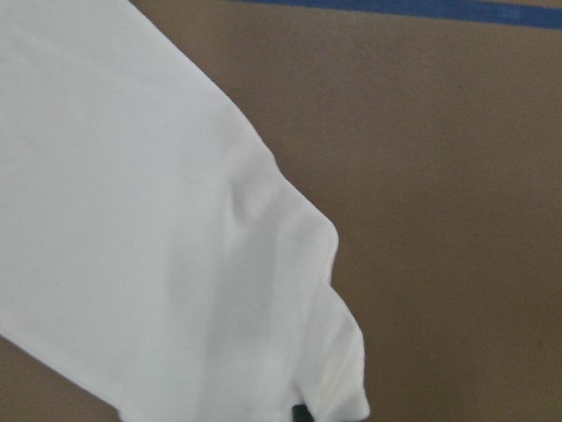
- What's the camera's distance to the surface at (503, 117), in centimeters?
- 19.5 cm, roughly.
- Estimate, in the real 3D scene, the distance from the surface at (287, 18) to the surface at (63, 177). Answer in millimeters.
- About 139 mm apart.
